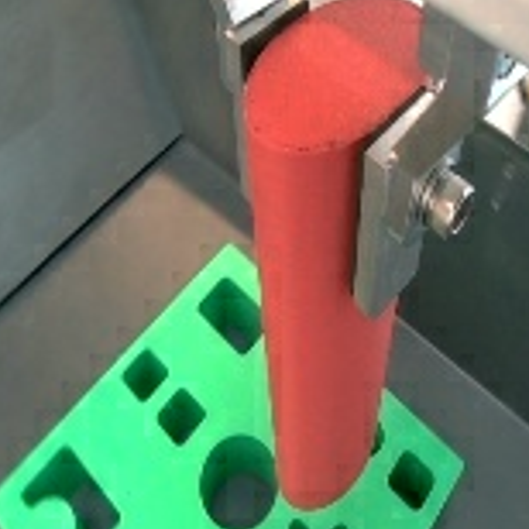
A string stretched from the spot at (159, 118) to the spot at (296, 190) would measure 48 centimetres.
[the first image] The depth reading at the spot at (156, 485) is 35 centimetres.
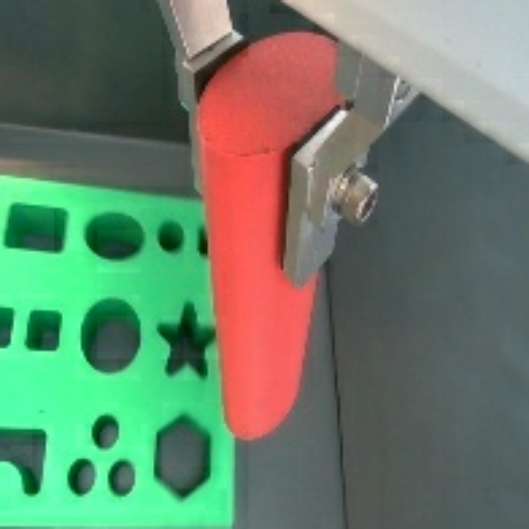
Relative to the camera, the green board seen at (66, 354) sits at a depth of 35 centimetres.
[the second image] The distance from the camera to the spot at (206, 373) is 38 centimetres.
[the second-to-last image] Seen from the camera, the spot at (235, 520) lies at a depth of 39 centimetres.
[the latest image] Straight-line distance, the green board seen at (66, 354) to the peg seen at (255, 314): 25 centimetres.
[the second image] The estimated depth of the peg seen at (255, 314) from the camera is 16 centimetres.
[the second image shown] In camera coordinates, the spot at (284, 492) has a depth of 41 centimetres.
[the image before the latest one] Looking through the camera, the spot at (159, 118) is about 58 centimetres away.
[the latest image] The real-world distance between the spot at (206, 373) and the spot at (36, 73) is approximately 29 centimetres.
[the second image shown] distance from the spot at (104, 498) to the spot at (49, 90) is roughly 31 centimetres
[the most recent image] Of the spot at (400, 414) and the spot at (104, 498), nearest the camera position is the spot at (104, 498).
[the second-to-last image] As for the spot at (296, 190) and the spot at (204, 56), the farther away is the spot at (204, 56).
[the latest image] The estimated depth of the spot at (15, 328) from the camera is 34 centimetres.
